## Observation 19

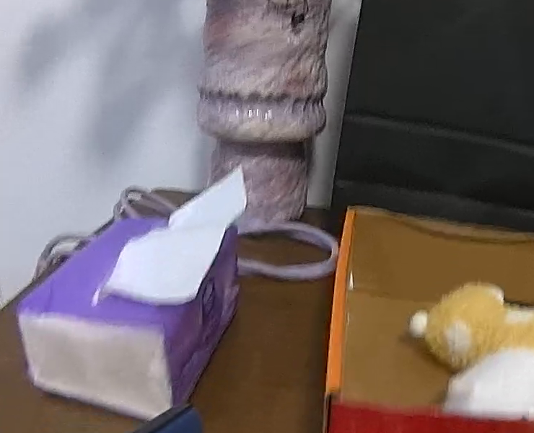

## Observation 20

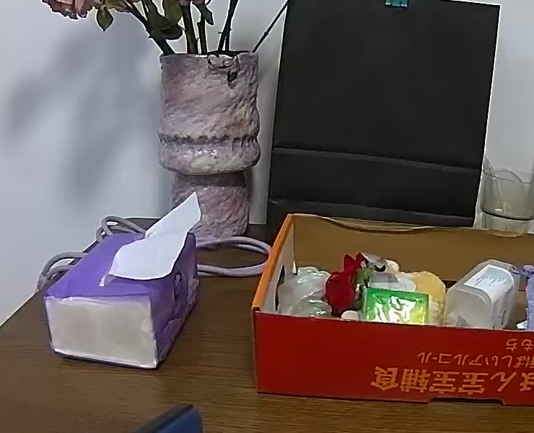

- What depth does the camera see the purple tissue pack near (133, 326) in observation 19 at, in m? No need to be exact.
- 0.26 meters
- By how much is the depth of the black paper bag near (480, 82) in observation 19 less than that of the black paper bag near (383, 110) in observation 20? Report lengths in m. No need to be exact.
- 0.16 meters
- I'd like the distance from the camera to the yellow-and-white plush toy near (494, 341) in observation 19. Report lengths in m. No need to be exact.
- 0.29 meters
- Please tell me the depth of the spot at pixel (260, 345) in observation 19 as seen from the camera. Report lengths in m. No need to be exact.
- 0.36 meters
